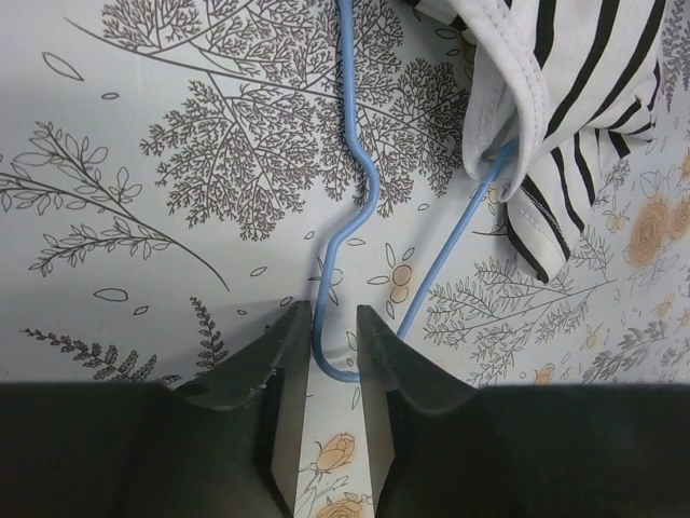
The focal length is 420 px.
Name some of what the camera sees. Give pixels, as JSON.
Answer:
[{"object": "blue hanger", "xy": [373, 186]}]

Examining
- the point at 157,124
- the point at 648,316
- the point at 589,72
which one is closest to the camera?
the point at 157,124

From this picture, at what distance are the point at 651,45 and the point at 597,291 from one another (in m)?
0.150

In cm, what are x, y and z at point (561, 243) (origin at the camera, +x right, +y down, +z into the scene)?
(10.0, -0.9, 18.6)

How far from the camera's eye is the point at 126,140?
11.1cm

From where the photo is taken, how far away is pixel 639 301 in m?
0.284

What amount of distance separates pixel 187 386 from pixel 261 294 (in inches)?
2.68

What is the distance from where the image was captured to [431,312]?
0.609 ft

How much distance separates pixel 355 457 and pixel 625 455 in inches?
6.73

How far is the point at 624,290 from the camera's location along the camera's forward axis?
0.270 meters

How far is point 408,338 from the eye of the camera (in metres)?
0.182

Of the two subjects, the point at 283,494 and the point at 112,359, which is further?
the point at 112,359

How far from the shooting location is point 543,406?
3.3 centimetres

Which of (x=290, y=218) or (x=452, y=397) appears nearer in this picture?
(x=452, y=397)

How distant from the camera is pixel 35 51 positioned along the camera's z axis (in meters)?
0.097

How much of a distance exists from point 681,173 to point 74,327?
1.106 ft

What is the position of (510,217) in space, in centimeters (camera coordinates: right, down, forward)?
(7.6, -2.0, 18.4)

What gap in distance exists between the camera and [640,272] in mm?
274
